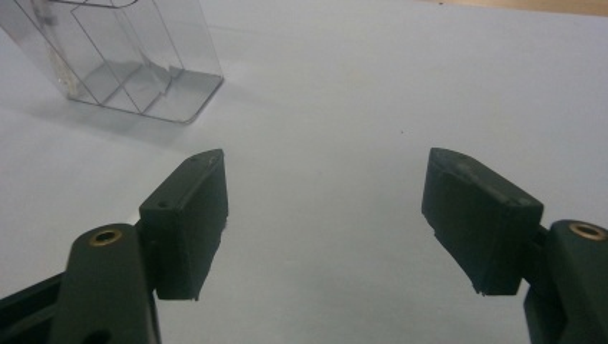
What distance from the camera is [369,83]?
9.42 inches

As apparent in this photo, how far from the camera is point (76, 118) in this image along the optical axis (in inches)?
9.58

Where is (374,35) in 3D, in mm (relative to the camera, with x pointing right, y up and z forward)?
(64, 122, 278)

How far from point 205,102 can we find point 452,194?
0.204 meters

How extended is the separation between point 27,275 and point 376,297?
18.5cm

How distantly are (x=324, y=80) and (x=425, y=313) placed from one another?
0.176 metres

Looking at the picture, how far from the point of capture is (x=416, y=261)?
0.155 meters

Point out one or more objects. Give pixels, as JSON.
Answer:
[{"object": "clear divided organizer", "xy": [122, 58]}]

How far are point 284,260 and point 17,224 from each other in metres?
0.167

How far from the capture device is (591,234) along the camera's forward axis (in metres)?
0.065

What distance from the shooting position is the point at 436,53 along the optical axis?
25.5cm

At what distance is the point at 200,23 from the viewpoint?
212mm

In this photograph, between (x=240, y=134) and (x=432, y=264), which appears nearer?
(x=432, y=264)

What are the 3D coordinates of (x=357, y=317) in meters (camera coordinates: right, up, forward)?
(0.025, -0.067, 0.142)

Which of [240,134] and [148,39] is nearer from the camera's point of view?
[148,39]

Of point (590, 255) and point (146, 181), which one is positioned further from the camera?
point (146, 181)

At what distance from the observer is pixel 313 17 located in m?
0.305

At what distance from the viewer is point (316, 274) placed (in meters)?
0.156
